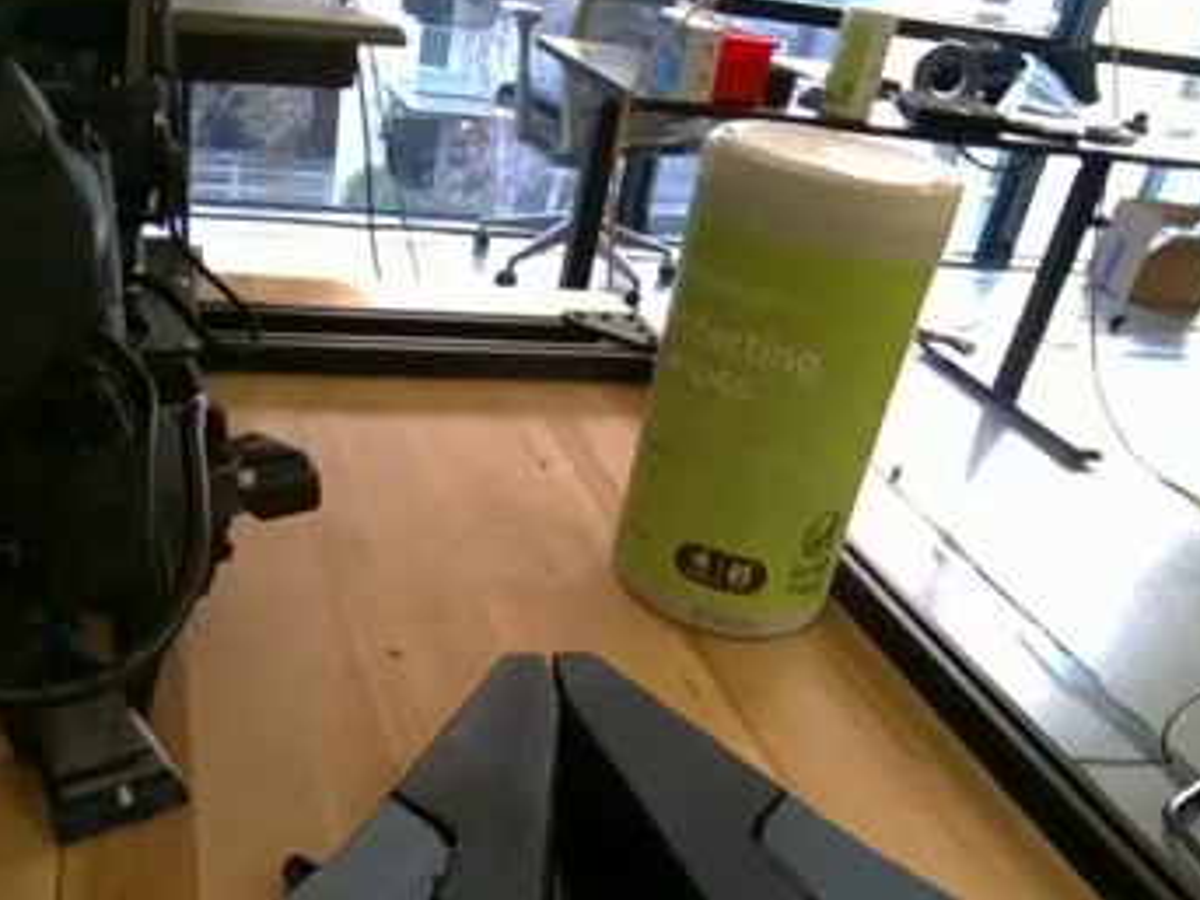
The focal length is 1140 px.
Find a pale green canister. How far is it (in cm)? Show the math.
Position in the image: (827, 204)
Opposite edges: (662, 352), (883, 408)
Span in pixels = √((883 − 662)² + (408 − 352)²) = 228 px
True span ≈ 9.4 cm
Depth = focal length × true span ÷ span in pixels = 1140 × 9.4 ÷ 228 = 47.0 cm
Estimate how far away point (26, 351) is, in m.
0.281
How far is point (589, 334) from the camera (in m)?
0.802
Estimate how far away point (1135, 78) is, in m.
4.034
